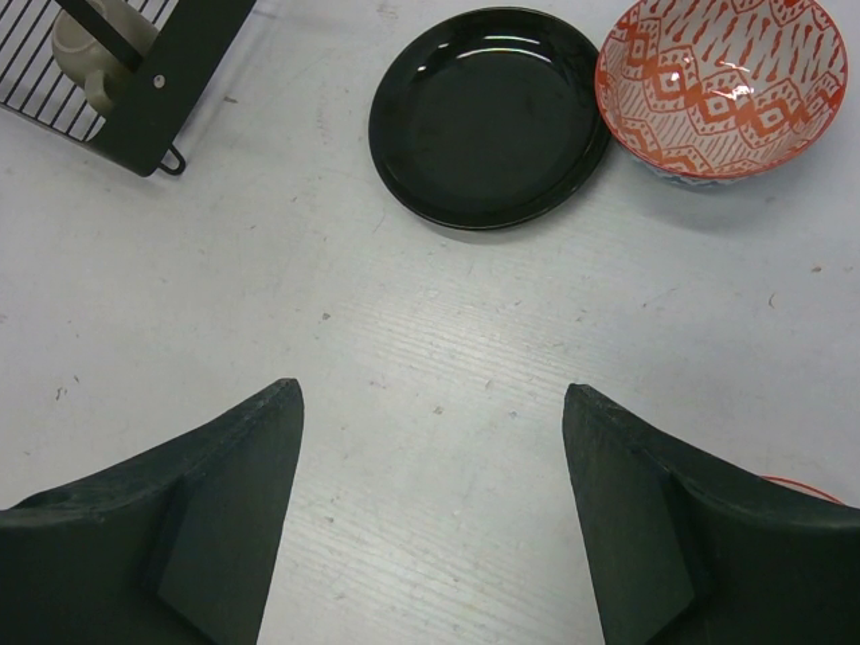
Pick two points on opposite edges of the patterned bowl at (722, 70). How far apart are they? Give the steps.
Real size: about 11.5 cm
Opposite edges: (597, 92), (844, 92)
Size in the image = 844 - 597 = 247 px
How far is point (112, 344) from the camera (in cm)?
39.8
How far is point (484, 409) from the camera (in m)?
0.334
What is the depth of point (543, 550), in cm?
31.0
